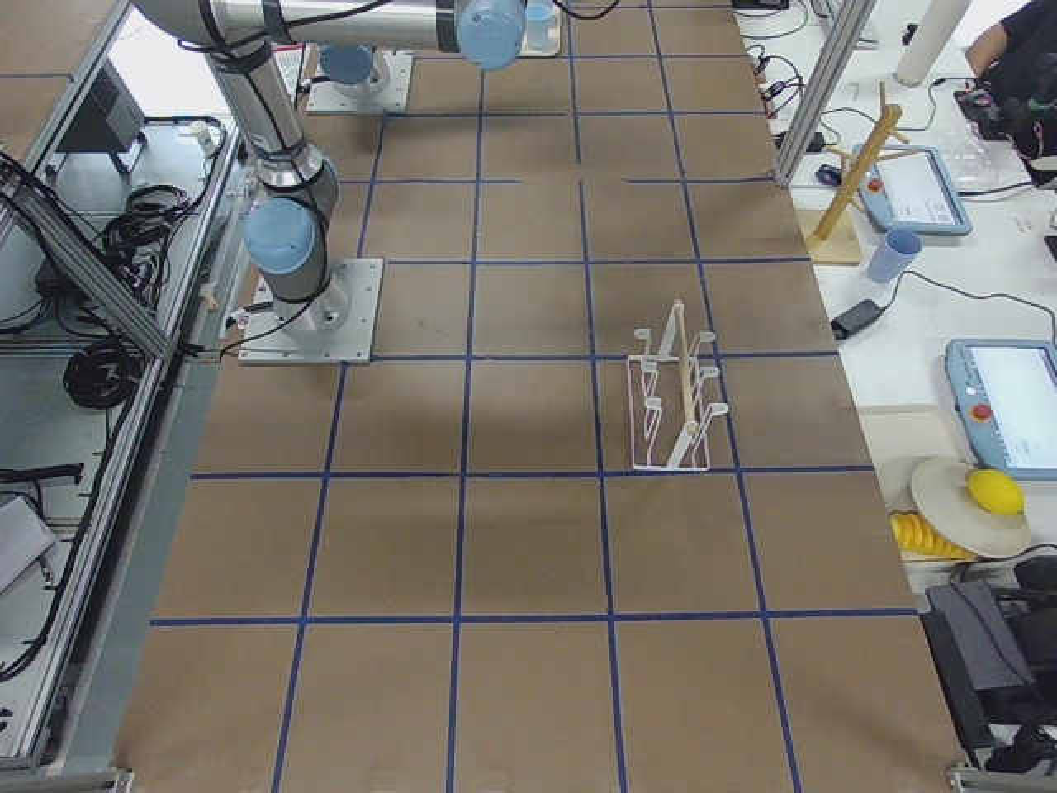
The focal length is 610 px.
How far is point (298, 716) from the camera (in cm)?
88.4
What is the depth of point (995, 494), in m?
1.040
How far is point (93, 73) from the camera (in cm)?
164.5
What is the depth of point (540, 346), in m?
1.197
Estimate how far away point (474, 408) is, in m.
1.128
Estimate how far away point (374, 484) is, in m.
1.056
